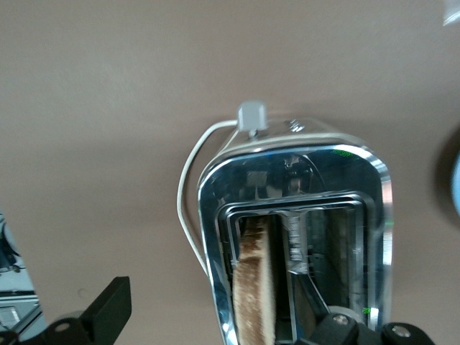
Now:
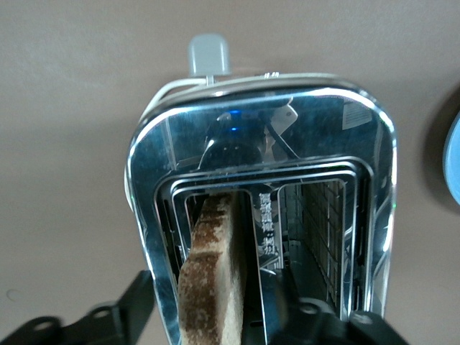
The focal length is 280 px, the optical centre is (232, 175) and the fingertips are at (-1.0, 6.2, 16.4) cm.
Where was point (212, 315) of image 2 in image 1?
[256, 298]
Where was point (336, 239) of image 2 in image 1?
[348, 252]
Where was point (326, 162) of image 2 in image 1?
[338, 194]
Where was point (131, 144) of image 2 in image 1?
[199, 180]
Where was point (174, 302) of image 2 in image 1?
[225, 294]
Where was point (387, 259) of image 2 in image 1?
[386, 268]
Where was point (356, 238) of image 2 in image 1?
[363, 251]
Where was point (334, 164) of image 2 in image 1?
[343, 196]
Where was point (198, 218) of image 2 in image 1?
[244, 233]
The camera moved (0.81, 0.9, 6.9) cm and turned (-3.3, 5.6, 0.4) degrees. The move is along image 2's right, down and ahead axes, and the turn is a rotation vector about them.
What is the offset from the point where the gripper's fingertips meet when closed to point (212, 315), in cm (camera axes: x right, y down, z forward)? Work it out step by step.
In image 1: (256, 298)
Lens distortion: small
Without the rotation = (256, 298) rotated by (3.3, -5.6, -0.4) degrees = (229, 279)
Parallax in y = 279 − 315 = -36 px
Pixels from centre = 279 − 175 = 104 px
Depth = (focal length × move down − pixels from centre × move ahead) ÷ parallax = (280 × 0.9 − 104 × 6.9) ÷ (-36) = (252 − 717.6) ÷ (-36) = -465.6 ÷ (-36) = 12.9 cm
Right of the camera = (x − centre x) × depth ÷ focal length = (212 − 232) × 12.9 ÷ 280 = -0.9 cm
Down from the camera = (y − centre y) × depth ÷ focal length = (315 − 175) × 12.9 ÷ 280 = 6.5 cm
Offset = (right, down, depth) − fingertips = (-0.9, 6.5, 12.9) − (-1.0, 6.2, 16.4) = (0.1, 0.3, -3.5) cm
Between the fingers? maybe
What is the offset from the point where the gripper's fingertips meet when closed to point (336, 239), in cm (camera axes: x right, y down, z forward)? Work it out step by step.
In image 1: (348, 252)
Lens distortion: small
Without the rotation = (348, 252) rotated by (3.3, -5.6, -0.4) degrees = (316, 232)
Parallax in x = 316 − 336 = -20 px
Pixels from centre = 316 − 232 = 84 px
Depth = (focal length × move right − pixels from centre × move ahead) ÷ parallax = (280 × 0.81 − 84 × 6.9) ÷ (-20) = (226.8 − 579.6) ÷ (-20) = -352.8 ÷ (-20) = 17.6 cm
Right of the camera = (x − centre x) × depth ÷ focal length = (336 − 232) × 17.6 ÷ 280 = 6.5 cm
Down from the camera = (y − centre y) × depth ÷ focal length = (239 − 175) × 17.6 ÷ 280 = 4.0 cm
Offset = (right, down, depth) − fingertips = (6.5, 4.0, 17.6) − (-1.0, 6.2, 16.4) = (7.5, -2.2, 1.2) cm
Between the fingers? no
